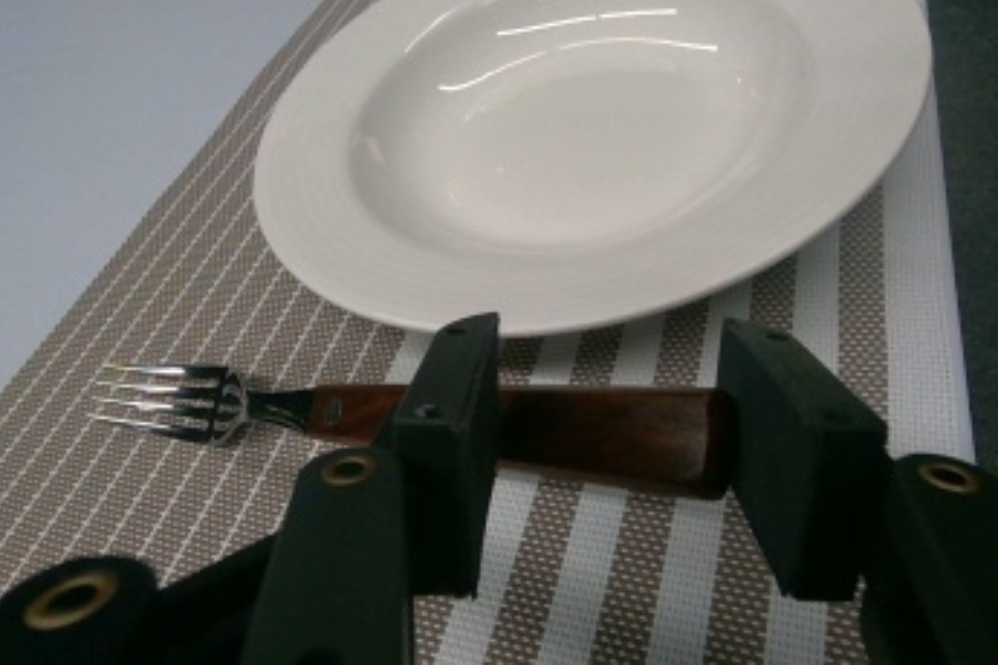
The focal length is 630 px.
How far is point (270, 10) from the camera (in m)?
0.370
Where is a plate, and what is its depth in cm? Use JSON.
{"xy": [585, 131], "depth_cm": 23.2}
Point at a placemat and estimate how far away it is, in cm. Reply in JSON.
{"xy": [122, 319], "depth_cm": 23.7}
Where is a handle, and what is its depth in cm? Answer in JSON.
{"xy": [571, 429], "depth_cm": 10.1}
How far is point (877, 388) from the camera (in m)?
0.155
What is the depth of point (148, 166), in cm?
29.8
